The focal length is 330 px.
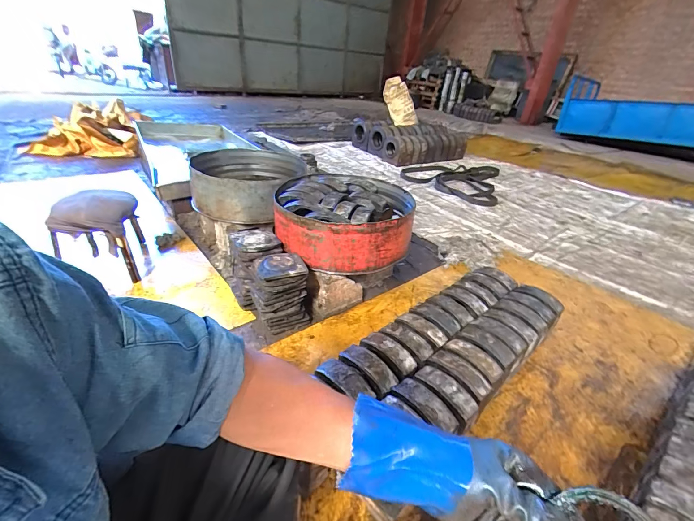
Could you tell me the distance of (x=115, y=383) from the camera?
0.856ft

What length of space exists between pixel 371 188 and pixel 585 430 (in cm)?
118.6

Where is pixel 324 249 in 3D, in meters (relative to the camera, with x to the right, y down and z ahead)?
(-0.084, -0.042, 1.212)

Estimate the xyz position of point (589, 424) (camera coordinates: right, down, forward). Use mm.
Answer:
(740, 501, 1009)

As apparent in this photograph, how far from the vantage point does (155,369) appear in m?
0.281

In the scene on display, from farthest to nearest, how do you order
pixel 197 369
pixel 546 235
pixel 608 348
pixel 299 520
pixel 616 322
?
pixel 546 235 > pixel 616 322 > pixel 608 348 > pixel 299 520 > pixel 197 369

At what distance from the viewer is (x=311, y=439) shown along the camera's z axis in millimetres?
355

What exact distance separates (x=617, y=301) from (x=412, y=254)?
1.004 m

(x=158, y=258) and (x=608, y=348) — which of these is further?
(x=158, y=258)

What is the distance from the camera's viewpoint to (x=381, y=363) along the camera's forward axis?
913mm

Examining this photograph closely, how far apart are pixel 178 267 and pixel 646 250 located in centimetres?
279.3

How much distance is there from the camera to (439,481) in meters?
0.317

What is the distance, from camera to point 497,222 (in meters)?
2.417

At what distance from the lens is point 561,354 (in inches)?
49.40

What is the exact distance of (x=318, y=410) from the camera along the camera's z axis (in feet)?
1.200

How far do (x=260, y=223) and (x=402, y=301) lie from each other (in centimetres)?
76.4

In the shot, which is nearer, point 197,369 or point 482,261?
point 197,369

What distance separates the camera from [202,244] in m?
1.772

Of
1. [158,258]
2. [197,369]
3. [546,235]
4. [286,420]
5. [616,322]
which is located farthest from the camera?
[546,235]

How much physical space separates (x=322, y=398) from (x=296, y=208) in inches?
38.98

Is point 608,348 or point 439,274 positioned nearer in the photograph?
point 608,348

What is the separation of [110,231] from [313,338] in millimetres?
911

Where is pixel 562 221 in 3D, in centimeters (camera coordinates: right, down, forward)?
(160.5, -29.0, 246.8)
